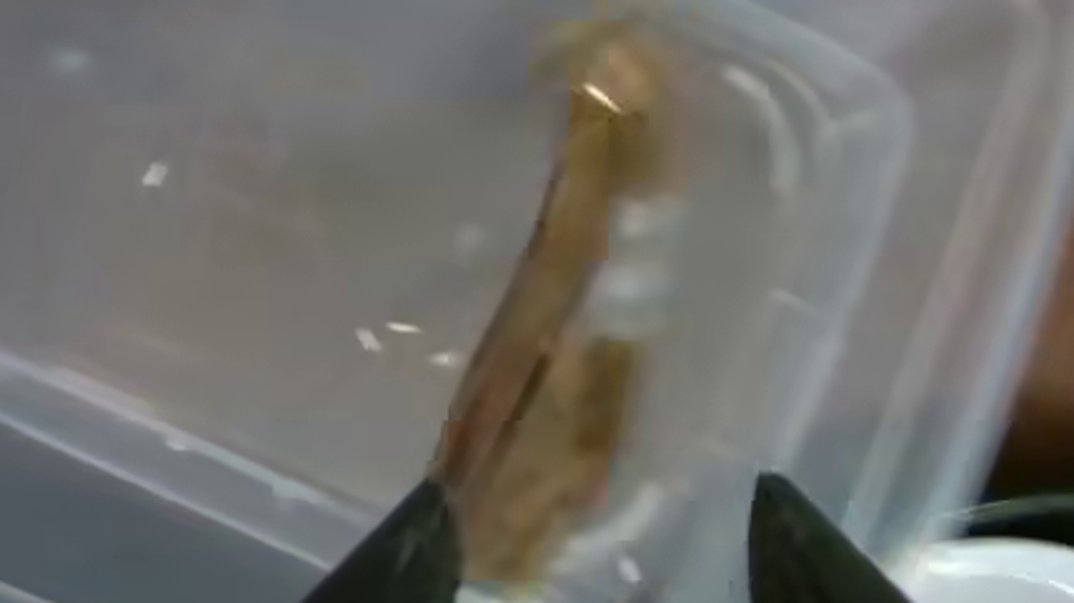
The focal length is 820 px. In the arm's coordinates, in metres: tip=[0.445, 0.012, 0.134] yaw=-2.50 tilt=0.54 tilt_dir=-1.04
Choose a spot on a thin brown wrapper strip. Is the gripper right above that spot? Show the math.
Thin brown wrapper strip: at (547, 321)
Going straight down, the gripper lands at: (574, 389)
Error right in the image ≈ -0.008 m
Error up in the image ≈ 0.020 m
Image right, in the arm's axes = (cos(yaw), sin(yaw)) = (cos(-2.50), sin(-2.50)) = (-0.801, -0.598)
Image up, in the arm's axes = (-sin(yaw), cos(yaw)) = (0.598, -0.801)
Move = error right × image right + error up × image up = -0.008 × (-0.801, -0.598) + 0.020 × (0.598, -0.801) = (0.018, -0.011) m
Goal = tip + move = (0.445, 0.012) + (0.018, -0.011) = (0.463, 0.001) m
Distance to move = √(0.018² + (-0.011)²) = 0.021 m
Lined up (within 0.02 m)? 0.021 ≥ 0.02, so no
